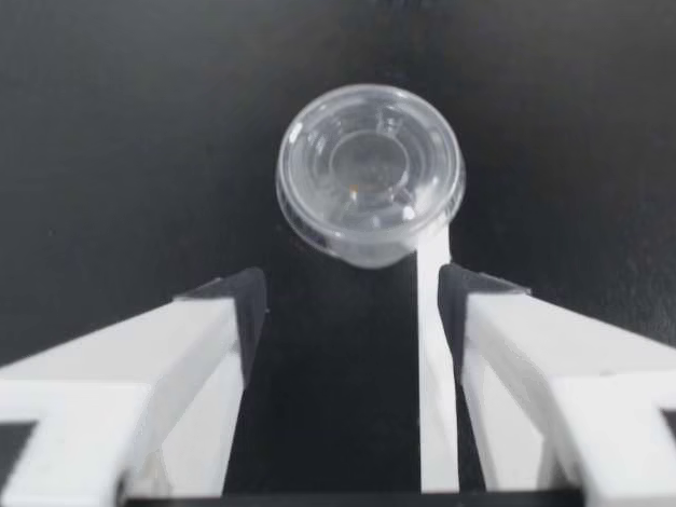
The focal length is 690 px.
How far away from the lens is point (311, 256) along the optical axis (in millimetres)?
178

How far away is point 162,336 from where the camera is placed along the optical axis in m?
0.083

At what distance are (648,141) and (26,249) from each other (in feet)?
0.556

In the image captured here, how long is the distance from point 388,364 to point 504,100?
0.082 metres

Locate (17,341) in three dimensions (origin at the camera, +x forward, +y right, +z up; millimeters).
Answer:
(174, -80, -22)

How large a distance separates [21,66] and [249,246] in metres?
0.095

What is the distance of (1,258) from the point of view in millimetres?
184

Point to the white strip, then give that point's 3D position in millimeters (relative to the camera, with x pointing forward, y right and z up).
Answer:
[431, 371], at (164, 22, -28)

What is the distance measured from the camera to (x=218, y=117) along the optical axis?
7.75 inches

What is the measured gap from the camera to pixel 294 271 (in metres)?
0.177

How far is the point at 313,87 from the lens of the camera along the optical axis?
0.651 feet

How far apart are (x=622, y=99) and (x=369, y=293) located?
9.1cm

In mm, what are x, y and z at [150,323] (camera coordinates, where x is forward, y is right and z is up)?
(88, -24, -9)

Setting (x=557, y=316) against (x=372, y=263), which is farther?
(x=372, y=263)

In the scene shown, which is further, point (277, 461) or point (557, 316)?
point (277, 461)

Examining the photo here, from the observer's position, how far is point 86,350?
7.8 centimetres

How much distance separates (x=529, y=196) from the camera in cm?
18.0

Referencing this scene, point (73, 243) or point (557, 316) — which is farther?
point (73, 243)
